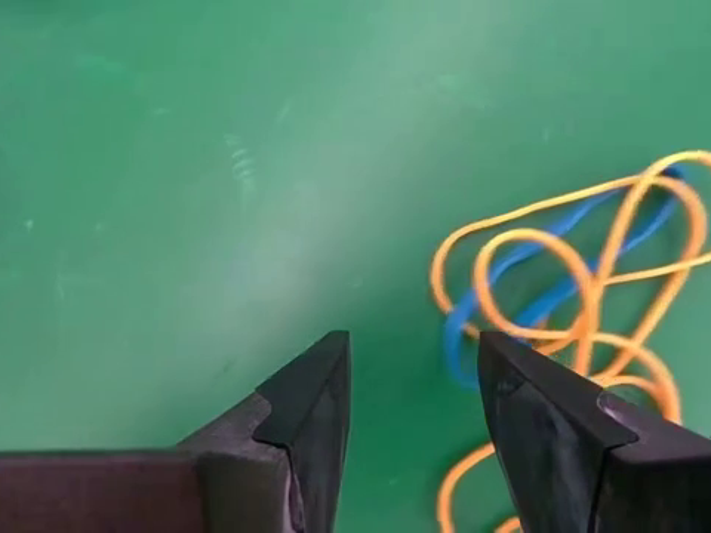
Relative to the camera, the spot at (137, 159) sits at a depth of 12.6 cm.
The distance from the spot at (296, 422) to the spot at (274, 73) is 10.0 cm.
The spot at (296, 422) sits 6.4 cm from the camera.
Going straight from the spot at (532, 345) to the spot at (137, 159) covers 11.3 cm.
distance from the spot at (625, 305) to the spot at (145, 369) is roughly 12.5 cm
